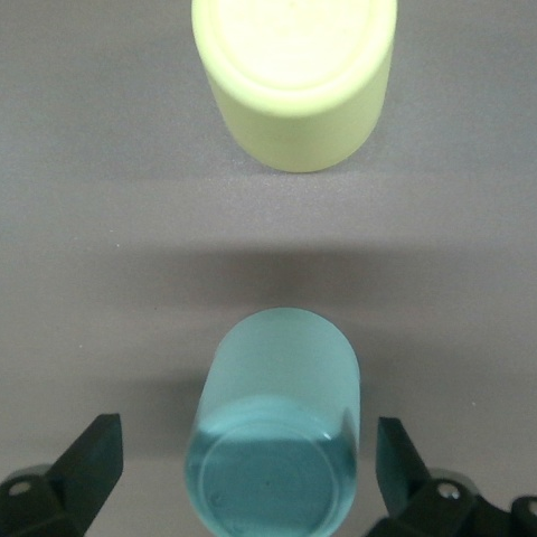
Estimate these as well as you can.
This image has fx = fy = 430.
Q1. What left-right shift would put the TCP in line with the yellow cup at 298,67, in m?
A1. right: 0.015 m

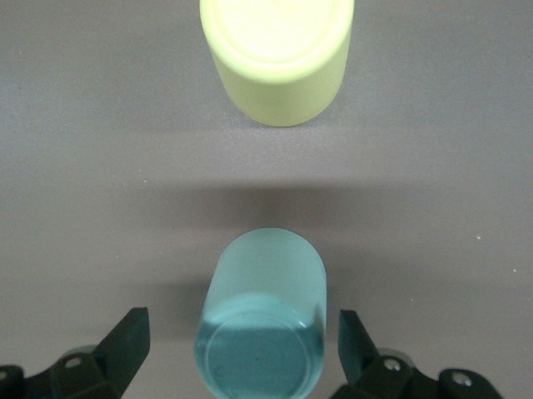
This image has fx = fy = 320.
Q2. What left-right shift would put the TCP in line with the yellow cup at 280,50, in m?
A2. right: 0.015 m

